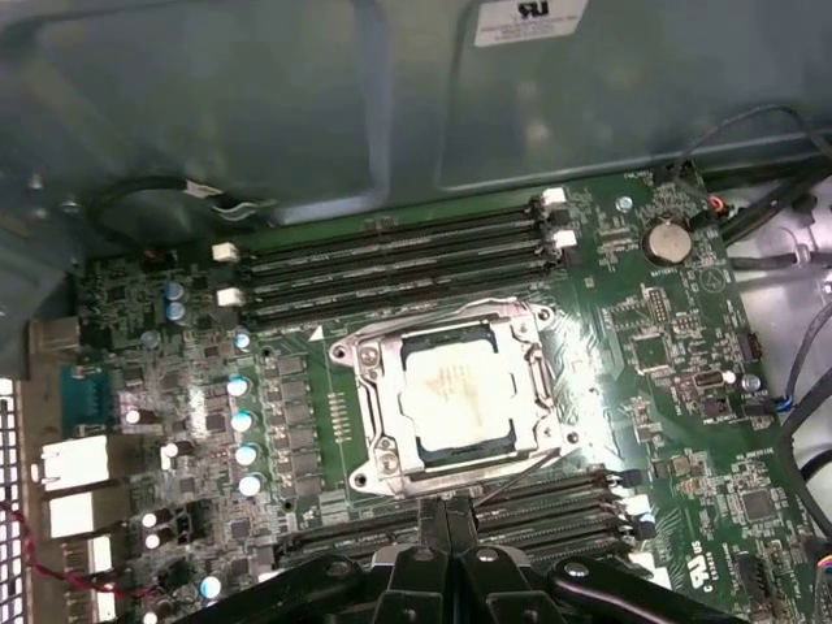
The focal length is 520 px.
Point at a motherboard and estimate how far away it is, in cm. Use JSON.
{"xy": [293, 382], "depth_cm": 22.4}
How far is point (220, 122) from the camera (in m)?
0.166
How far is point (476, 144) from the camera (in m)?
0.207
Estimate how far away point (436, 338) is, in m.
0.229
